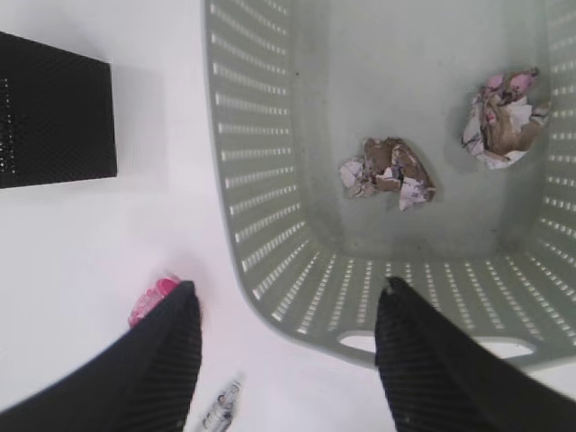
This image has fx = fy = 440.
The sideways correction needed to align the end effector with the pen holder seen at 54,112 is 119 millimeters left.
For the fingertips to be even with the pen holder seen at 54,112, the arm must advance 137 millimeters.
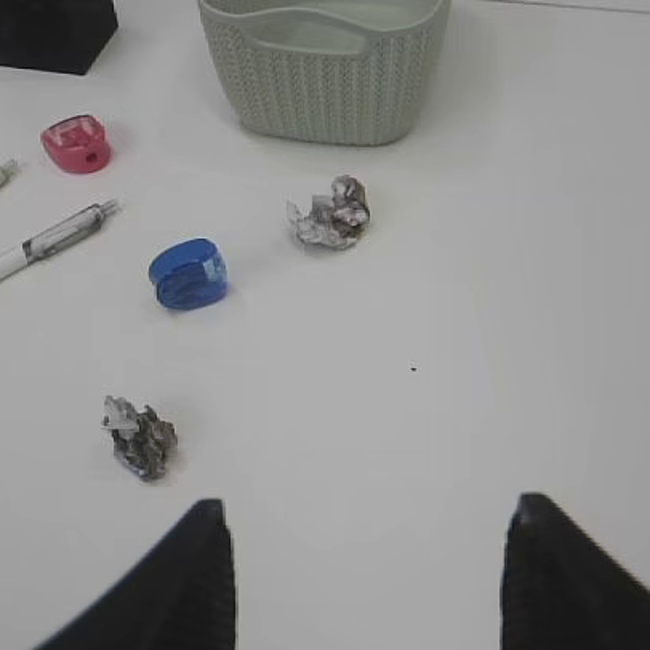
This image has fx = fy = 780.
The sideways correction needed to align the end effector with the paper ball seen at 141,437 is 101 millimeters left.
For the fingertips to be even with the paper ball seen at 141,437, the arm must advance 223 millimeters.
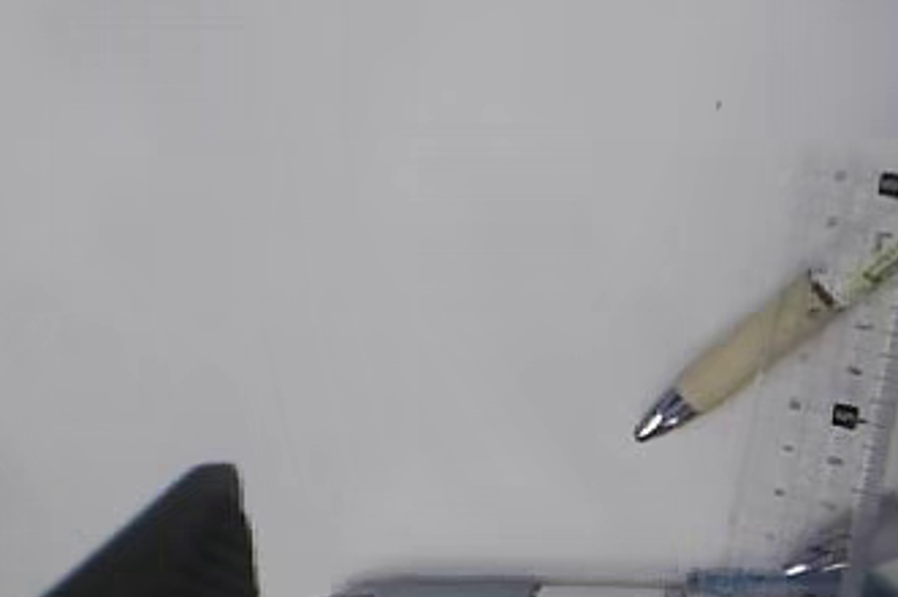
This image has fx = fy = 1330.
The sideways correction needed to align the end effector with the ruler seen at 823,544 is 53 millimeters right.
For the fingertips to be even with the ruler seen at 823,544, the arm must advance 127 millimeters.
